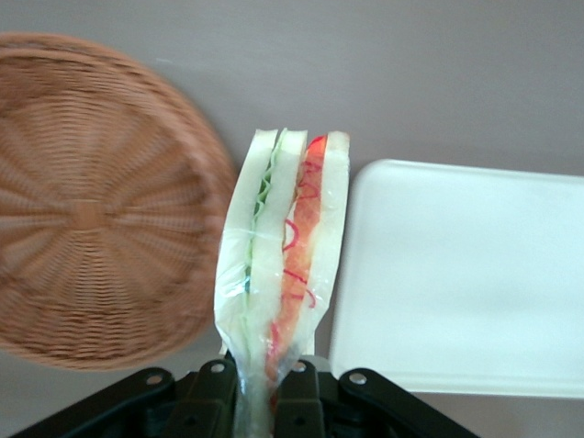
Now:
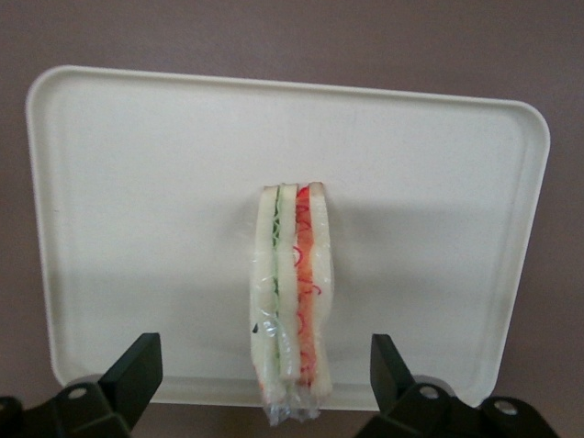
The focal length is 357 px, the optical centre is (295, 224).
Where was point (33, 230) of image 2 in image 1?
hidden
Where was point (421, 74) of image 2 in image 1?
out of view
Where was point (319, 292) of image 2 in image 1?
moved
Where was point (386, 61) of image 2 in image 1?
out of view
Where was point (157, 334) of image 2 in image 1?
on the gripper
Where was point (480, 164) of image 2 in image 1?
out of view
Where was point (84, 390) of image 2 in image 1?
on the gripper
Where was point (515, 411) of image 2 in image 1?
on the gripper
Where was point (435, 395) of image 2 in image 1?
on the gripper
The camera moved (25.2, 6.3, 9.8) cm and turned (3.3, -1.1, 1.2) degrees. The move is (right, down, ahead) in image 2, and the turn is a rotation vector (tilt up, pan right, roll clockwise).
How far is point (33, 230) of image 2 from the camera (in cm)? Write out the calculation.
Match in image 1: hidden, so can't triangulate
Depth ≈ 27.4 cm
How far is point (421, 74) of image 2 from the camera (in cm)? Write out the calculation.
Match in image 1: out of view, so can't triangulate
Depth ≈ 25.8 cm
